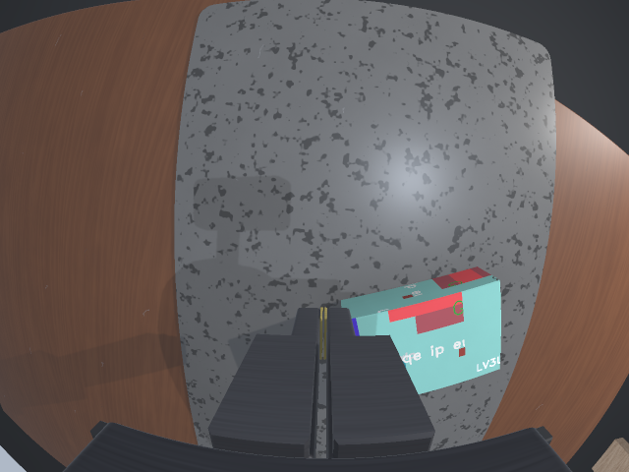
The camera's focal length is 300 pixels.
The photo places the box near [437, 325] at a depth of 6.5in.
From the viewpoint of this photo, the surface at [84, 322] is 9.1in away.
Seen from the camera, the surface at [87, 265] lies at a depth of 8.7in.
